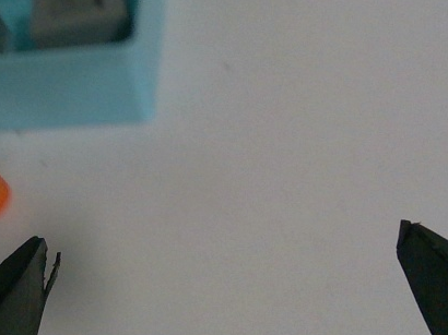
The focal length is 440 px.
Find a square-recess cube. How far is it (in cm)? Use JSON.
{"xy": [80, 9], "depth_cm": 42.1}
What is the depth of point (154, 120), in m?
0.421
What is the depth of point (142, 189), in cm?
37.9
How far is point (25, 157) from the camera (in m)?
0.419
